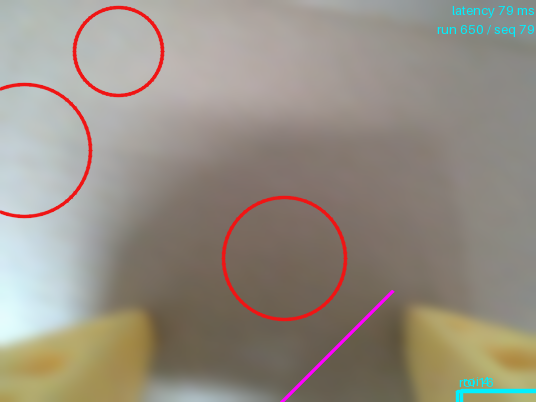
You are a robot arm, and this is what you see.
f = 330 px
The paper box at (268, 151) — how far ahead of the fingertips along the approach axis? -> I'd say 2.5 cm.
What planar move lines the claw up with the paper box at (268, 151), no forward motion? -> Correction is 0.2 cm to the left and 4.3 cm up.
